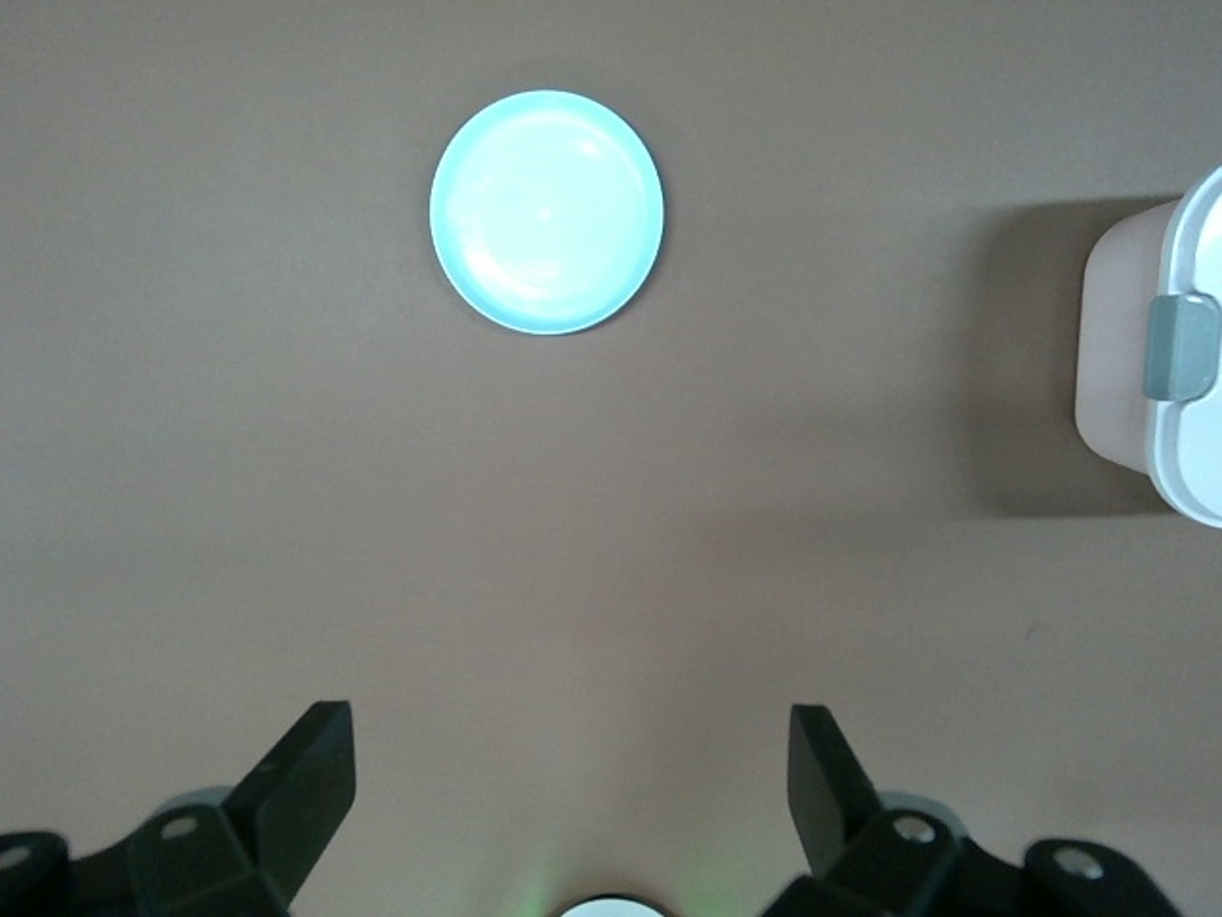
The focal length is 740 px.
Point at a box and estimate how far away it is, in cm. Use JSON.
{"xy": [1158, 363], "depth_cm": 46.0}
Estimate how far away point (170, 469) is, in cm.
65.0
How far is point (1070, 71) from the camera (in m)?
0.568
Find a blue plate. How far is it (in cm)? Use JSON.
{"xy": [548, 213], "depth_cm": 59.4}
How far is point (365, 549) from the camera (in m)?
0.657
